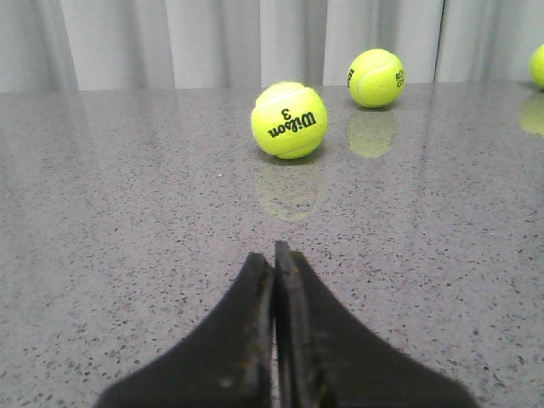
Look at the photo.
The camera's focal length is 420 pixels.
Along the camera's viewing axis, pixel (453, 166) is 36.0 centimeters out.
Pixel (480, 359) is at a depth of 18.2 centimeters.
Relative to the camera, pixel (350, 350) sits at a depth of 7.1 centimeters.
Seen from the camera, pixel (186, 229) lies at a depth of 29.1 centimeters.
A straight line from pixel (480, 359) to pixel (350, 350) would be 14.4 centimeters long.
The z-distance from the camera to pixel (358, 36) is 61.0 centimeters.
